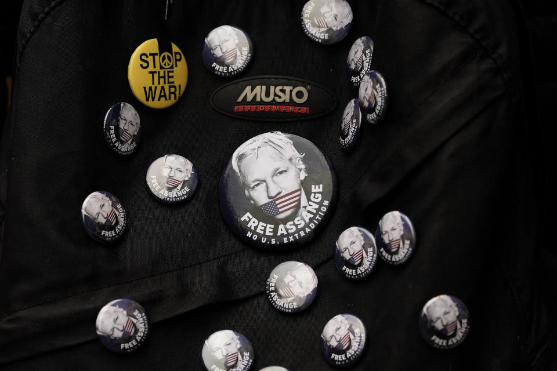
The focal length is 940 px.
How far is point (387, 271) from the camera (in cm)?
42.7
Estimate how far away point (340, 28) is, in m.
0.467
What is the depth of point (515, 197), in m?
0.429
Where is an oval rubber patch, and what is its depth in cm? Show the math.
Position in the image: (273, 99)
Endpoints: (210, 98), (336, 100)
Apparent size = sqrt((336 - 210)**2 + (100 - 98)**2) = 126 px
Real size ~ 6.2 cm
Depth = focal length * real size / apparent size = 940 * 6.2 / 126 = 46.3 cm
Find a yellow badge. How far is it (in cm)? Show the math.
Position in the image: (157, 73)
Endpoints: (156, 39), (159, 108)
Apparent size = sqrt((159 - 156)**2 + (108 - 39)**2) = 69 px
Real size ~ 3.4 cm
Depth = focal length * real size / apparent size = 940 * 3.4 / 69 = 46.3 cm
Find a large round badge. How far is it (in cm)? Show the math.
Position in the image: (277, 191)
Endpoints: (234, 231), (321, 151)
Apparent size = sqrt((321 - 234)**2 + (231 - 151)**2) = 118 px
Real size ~ 5.7 cm
Depth = focal length * real size / apparent size = 940 * 5.7 / 118 = 45.4 cm
